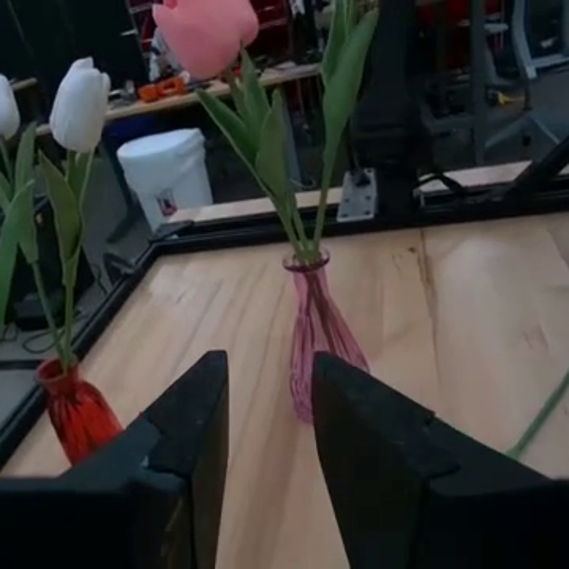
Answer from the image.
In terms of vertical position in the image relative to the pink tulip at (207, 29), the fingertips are further down.
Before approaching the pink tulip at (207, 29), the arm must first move 0.9 inches left and 3.6 inches up.
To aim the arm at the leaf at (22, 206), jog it 4.4 inches left and 0.3 inches up.
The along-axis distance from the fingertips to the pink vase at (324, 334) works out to 10.4 inches.
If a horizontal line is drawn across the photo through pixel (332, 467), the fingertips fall above it.
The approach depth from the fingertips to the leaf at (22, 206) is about 6.0 inches.
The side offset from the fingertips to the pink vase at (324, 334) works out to 2.4 inches right.
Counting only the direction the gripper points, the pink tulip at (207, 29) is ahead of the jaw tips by 7.4 inches.
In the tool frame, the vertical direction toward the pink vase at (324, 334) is down.
